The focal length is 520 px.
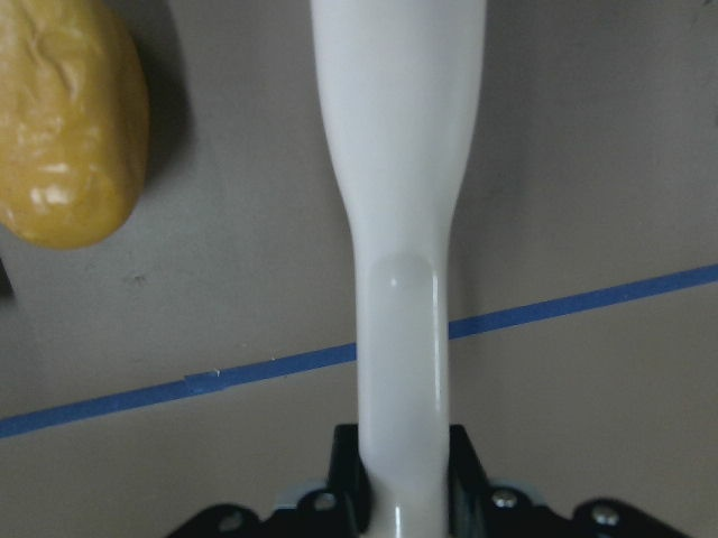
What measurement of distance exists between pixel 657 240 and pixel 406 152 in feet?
0.657

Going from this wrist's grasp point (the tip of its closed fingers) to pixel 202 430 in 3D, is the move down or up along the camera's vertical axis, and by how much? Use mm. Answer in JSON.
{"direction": "down", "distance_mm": 22}

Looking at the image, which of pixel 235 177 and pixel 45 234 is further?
pixel 235 177

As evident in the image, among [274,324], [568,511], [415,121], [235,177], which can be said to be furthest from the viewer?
[568,511]

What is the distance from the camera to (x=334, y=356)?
25.2 centimetres

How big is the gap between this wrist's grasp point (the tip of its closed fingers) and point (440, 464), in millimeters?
46

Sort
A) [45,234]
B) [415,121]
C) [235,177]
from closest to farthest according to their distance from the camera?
[415,121] → [45,234] → [235,177]

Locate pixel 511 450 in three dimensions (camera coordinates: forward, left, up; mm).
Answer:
(286, -80, -102)

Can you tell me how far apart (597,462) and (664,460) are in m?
0.043

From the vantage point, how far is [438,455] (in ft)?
0.382

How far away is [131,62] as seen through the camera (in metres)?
0.175

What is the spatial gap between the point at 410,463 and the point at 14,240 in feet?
0.626

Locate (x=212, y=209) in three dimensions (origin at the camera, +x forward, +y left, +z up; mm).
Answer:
(219, 65, 24)

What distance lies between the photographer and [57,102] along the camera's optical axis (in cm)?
14.9

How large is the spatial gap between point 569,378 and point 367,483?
0.190 meters

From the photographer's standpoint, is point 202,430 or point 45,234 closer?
point 45,234

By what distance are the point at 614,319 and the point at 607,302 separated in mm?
12

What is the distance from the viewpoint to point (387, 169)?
107 millimetres

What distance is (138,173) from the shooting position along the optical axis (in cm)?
17.5

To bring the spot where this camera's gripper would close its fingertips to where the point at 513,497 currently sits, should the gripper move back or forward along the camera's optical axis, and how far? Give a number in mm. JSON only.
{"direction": "back", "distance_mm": 47}

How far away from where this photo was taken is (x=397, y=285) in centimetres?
11.0

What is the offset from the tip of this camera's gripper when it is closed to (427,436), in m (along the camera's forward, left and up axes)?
(-0.045, -0.003, 0.022)

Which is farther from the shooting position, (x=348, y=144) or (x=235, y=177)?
(x=235, y=177)

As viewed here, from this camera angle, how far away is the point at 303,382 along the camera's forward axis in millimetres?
255

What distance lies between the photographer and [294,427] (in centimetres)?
26.4

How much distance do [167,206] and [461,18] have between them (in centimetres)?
15.2

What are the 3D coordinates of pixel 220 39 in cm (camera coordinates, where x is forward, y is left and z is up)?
(19.6, 5.5, 8.6)
